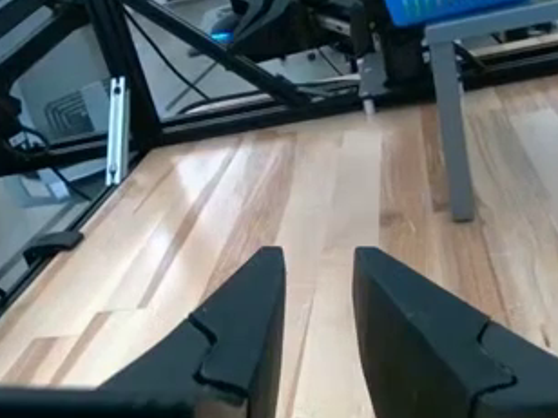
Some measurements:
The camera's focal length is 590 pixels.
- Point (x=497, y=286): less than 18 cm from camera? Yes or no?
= No.
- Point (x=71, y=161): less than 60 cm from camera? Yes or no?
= No.
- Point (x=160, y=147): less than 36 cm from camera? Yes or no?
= No.
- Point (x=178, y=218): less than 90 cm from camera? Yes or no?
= Yes.
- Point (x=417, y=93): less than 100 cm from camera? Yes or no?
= Yes.
